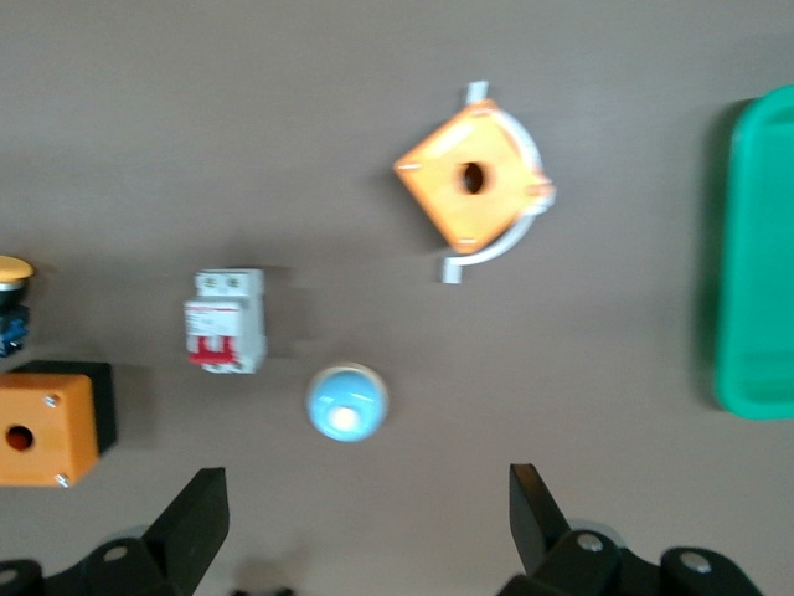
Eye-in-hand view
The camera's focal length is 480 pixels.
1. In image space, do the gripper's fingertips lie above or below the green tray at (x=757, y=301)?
Below.
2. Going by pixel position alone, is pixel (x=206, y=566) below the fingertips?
Yes.
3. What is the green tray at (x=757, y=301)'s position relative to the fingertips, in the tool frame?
Right: 0.320 metres, up: 0.030 metres, forward: 0.246 metres.
